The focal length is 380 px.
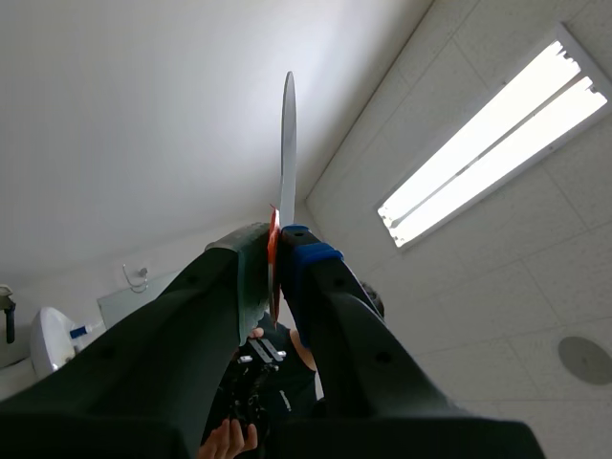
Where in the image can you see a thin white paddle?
(287,142)

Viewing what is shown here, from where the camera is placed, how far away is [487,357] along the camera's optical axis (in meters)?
1.778

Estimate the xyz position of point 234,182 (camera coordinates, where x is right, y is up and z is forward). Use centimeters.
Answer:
(-43.5, 25.5, 211.2)

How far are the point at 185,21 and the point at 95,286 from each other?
1.736 metres

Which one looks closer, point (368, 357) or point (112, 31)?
point (368, 357)

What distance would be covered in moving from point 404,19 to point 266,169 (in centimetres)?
103.3

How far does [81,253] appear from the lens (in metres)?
2.058

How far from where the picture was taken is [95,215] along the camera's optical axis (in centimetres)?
181.3

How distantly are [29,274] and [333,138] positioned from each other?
1832mm

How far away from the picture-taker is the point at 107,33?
1.068m

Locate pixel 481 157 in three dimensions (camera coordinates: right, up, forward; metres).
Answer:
(0.686, 0.284, 1.507)

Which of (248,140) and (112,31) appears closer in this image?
(112,31)

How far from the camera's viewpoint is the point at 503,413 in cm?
178.6

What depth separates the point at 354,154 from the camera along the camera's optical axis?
218.9 cm

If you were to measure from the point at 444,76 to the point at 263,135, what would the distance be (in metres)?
0.861

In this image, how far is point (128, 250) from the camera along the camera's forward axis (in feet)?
7.446

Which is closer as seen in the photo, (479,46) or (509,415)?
(479,46)

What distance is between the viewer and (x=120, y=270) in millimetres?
2300
